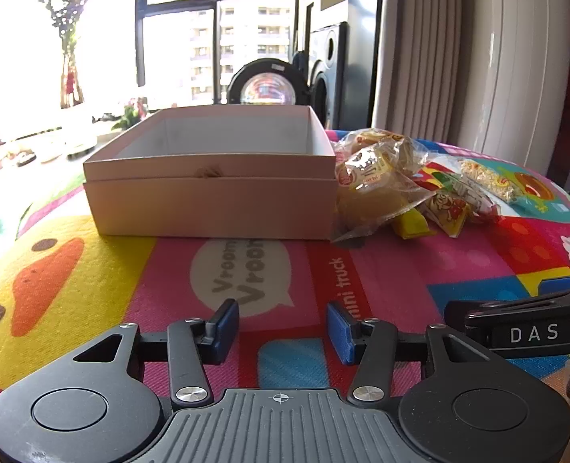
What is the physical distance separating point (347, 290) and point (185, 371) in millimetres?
137

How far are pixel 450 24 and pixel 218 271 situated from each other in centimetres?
97.6

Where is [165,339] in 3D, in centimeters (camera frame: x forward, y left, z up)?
(8.9, 4.0, -3.6)

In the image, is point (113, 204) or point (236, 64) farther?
point (236, 64)

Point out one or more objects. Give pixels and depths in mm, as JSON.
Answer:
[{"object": "open pale pink cardboard box", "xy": [210, 194], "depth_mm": 204}]

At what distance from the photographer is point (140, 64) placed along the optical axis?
6.838ft

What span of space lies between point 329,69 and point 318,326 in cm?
134.6

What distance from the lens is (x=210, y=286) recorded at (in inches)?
7.34

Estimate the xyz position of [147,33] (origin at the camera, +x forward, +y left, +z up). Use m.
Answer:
(1.983, 1.181, 1.718)

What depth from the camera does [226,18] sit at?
202.5 cm

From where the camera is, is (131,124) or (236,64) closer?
(131,124)

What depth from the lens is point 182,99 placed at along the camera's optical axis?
2.403 metres

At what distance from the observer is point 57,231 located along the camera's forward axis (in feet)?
0.732

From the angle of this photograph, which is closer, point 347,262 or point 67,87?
point 347,262

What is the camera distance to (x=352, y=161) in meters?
0.257

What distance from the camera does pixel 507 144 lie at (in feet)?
2.101

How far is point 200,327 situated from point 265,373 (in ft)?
0.179

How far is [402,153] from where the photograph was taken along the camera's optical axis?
0.893ft
